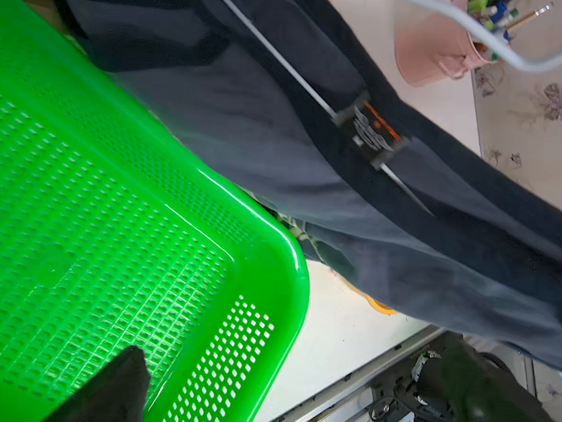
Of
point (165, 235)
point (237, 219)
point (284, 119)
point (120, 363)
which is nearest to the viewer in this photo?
point (120, 363)

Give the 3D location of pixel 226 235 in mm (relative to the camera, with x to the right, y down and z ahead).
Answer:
(-56, 22, 336)

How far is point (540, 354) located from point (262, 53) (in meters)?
0.221

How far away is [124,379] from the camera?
91 millimetres

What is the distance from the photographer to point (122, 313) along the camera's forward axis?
1.032 feet

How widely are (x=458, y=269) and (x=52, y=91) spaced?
313 mm

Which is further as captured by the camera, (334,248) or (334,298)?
(334,298)

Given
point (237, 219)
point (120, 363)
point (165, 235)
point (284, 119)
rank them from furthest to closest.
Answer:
point (165, 235) > point (237, 219) > point (284, 119) > point (120, 363)

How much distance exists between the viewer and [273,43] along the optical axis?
17.0 centimetres

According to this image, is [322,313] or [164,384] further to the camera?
[322,313]

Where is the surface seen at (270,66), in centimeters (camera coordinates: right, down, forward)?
(-0.6, -7.6, 17.2)

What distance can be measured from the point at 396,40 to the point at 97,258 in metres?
0.475

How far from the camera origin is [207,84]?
0.184 m

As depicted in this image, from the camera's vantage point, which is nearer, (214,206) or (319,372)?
(214,206)

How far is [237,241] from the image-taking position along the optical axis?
33.2cm

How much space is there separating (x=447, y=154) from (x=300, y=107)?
0.083 meters

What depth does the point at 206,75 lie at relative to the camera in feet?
0.599

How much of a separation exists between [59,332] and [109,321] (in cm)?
3.7

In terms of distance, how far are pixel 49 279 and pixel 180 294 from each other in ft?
0.362

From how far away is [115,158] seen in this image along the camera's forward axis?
0.970ft

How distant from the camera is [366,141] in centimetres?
16.7

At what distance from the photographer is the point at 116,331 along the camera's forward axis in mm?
315

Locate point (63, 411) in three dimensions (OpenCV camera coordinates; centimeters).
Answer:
(-4.7, 4.0, 7.5)
